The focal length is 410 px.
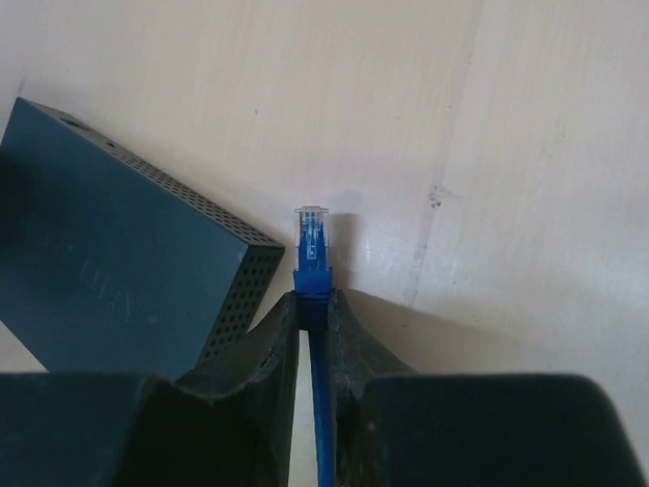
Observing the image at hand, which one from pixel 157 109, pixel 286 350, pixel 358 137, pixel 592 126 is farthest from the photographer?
pixel 157 109

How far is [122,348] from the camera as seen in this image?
0.547 ft

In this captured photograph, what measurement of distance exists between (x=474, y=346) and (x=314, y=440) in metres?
0.071

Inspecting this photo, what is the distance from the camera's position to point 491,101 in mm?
136

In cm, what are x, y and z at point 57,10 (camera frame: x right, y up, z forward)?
(-15.1, 13.1, 23.3)

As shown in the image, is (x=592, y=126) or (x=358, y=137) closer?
(x=592, y=126)

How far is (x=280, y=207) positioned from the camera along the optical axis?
167mm

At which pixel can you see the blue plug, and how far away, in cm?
[312, 256], 14.3 cm

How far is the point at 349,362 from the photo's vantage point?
0.271 feet

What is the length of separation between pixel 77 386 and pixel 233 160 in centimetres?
15.2

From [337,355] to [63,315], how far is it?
0.152 meters

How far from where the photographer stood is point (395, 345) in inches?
5.69

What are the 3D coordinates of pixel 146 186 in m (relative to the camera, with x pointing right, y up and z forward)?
(-0.072, 0.023, 0.166)

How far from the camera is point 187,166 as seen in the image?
188mm

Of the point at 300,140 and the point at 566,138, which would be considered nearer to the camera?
the point at 566,138

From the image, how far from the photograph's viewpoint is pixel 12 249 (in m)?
0.200

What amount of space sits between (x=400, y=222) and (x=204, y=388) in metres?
0.097

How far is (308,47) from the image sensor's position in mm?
166
